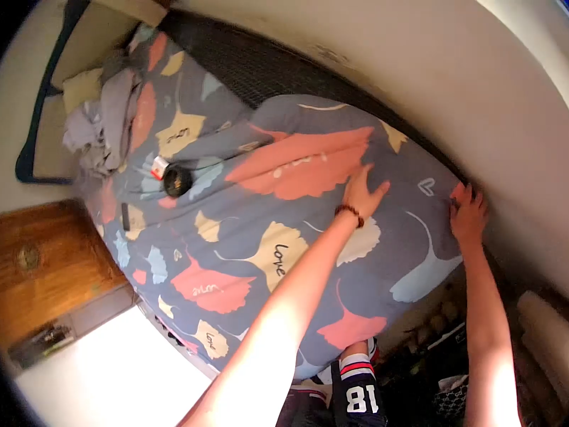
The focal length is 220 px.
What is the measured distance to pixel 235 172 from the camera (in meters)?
0.608

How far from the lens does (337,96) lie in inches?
21.19

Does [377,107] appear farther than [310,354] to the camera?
No

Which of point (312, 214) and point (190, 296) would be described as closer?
point (312, 214)

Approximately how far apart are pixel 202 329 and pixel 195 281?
27.2cm

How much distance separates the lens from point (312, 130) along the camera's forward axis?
52.3 cm

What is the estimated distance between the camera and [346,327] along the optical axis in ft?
1.923

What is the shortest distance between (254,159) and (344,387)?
0.716 meters

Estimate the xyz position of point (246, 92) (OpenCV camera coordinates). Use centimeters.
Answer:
(-12.5, -37.1, 59.7)

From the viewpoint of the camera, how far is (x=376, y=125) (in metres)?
0.477

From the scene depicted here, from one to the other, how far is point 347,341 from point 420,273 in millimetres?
308

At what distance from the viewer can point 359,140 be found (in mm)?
509

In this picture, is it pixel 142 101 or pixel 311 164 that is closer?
pixel 311 164

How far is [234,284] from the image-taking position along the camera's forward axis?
713 millimetres

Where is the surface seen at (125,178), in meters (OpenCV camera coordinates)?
(-0.758, -0.157, 0.823)

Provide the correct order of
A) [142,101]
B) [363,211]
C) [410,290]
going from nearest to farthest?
[363,211] → [410,290] → [142,101]

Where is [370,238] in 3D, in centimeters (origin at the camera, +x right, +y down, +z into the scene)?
(22.6, 6.7, 54.6)

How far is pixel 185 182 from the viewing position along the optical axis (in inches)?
27.13

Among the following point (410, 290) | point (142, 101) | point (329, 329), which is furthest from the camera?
point (142, 101)

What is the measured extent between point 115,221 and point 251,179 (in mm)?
894

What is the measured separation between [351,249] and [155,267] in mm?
833

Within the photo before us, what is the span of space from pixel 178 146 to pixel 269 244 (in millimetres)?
460

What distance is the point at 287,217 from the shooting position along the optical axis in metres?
0.612
